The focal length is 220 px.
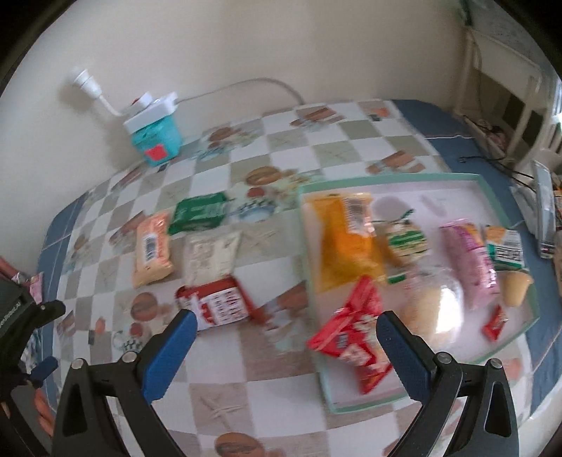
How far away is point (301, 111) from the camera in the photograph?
0.37 metres

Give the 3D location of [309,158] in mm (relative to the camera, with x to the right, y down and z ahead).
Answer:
(38, -134, 304)

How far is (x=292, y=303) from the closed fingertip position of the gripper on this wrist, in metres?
0.08

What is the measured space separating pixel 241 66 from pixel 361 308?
440 millimetres

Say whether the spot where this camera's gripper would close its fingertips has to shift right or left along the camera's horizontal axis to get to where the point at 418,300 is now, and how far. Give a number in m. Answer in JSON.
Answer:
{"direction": "right", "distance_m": 0.112}

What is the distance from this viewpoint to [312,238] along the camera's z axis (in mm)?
229

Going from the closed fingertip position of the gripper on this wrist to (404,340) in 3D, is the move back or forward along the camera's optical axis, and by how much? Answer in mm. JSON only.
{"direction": "back", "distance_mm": 55}

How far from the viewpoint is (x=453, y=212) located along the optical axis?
0.23 metres

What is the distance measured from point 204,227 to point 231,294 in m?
0.12

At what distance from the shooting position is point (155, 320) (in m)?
0.22

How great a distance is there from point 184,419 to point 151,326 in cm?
11.8

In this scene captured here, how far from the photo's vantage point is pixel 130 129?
0.963 ft

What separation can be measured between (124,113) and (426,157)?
1.846 feet

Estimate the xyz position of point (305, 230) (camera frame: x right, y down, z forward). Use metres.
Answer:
(0.021, -0.018, 0.225)

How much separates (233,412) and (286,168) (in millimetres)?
313

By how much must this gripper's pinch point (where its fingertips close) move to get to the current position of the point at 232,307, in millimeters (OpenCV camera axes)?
(-49, 18, 57)

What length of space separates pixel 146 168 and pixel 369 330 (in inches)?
19.48

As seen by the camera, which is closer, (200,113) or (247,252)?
(247,252)

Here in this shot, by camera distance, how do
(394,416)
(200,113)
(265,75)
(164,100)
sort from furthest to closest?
1. (200,113)
2. (265,75)
3. (164,100)
4. (394,416)

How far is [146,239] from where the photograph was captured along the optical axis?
0.23 meters

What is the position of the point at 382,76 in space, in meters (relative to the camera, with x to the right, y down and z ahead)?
(0.223, -0.391, 0.338)

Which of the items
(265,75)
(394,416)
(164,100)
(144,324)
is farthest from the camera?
(265,75)

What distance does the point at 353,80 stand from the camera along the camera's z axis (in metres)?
0.35

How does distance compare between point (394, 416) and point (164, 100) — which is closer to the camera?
point (394, 416)

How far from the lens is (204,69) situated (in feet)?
0.93

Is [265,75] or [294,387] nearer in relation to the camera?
[294,387]

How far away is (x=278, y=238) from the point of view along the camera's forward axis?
9.73 inches
